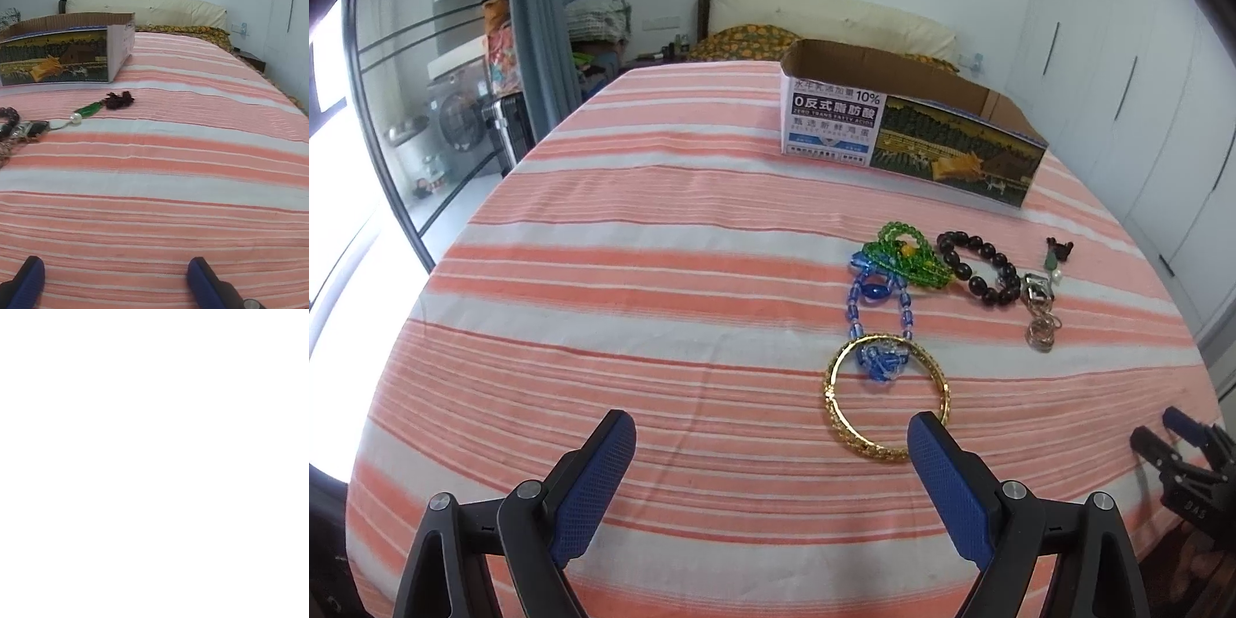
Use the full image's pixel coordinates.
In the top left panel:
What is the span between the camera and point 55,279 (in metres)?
0.099

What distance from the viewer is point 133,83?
1.046 ft

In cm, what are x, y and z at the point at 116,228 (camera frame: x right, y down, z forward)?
(-2.2, 4.4, 13.1)

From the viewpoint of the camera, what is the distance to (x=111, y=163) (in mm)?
178

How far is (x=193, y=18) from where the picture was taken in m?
2.109

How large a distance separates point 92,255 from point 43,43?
0.965 feet

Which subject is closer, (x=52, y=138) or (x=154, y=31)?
(x=52, y=138)

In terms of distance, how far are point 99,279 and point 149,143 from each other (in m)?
0.127

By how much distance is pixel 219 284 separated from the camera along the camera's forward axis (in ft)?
0.274

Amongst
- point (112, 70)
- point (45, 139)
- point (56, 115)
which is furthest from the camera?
point (112, 70)

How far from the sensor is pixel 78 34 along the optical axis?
26.6cm

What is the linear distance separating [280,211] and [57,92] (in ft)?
0.966

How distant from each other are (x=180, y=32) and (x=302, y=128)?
6.982 feet

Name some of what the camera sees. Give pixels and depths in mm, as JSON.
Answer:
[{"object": "bed", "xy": [156, 200], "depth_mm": 153}]

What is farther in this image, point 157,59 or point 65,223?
point 157,59

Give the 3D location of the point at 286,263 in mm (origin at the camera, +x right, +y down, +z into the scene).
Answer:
(93, 66, 122)

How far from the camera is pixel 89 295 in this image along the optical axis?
0.096 metres

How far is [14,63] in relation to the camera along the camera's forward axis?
287mm
